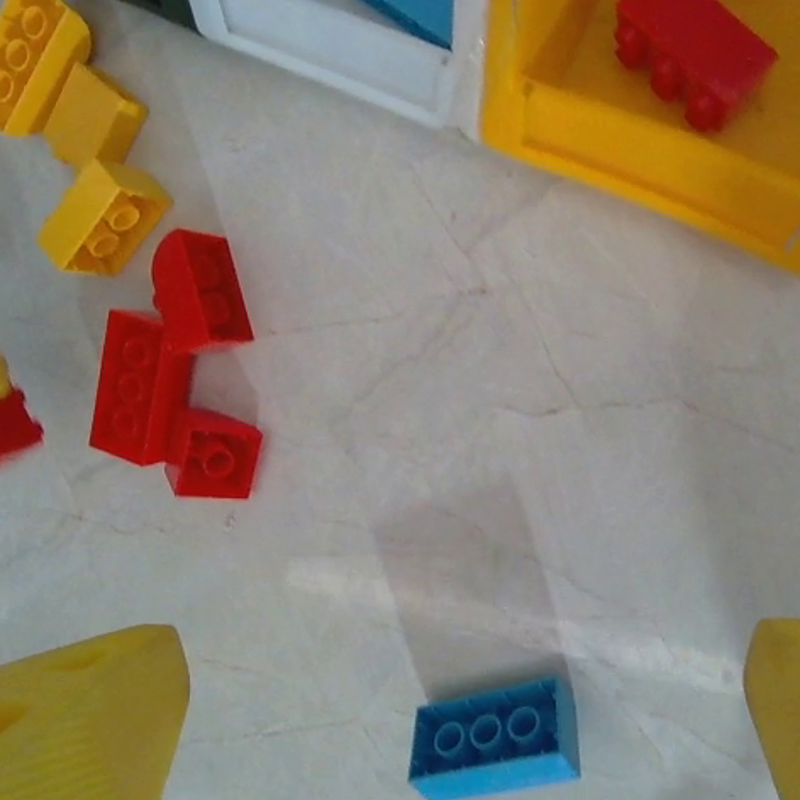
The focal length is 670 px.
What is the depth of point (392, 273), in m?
0.272
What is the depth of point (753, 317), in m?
0.233
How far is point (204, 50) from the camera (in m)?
0.286
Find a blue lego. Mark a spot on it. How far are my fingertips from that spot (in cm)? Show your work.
Where the fingertips would meet: at (463, 656), depth ≈ 9.3 cm
Blue lego: at (500, 741), depth ≈ 25.2 cm
Forward = object depth − fingertip depth = 25.2 − 9.3 = 15.9 cm
Right of the fingertips ≈ 1.7 cm
Down from the fingertips ≈ 9.3 cm
Distance = √(forward² + right² + down²) = √(15.9² + 1.7² + 9.3²) = 18.5 cm
